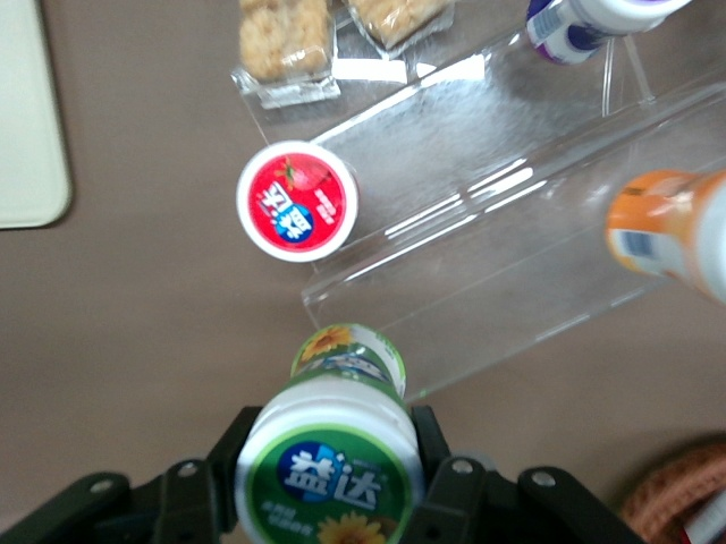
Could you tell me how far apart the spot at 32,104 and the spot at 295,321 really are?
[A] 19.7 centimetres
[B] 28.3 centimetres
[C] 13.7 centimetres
[B] 28.3 centimetres
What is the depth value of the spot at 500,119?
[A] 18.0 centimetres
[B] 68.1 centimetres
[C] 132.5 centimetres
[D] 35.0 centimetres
[D] 35.0 centimetres
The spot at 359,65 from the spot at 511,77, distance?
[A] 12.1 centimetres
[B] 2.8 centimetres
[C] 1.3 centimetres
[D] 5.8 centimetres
[A] 12.1 centimetres
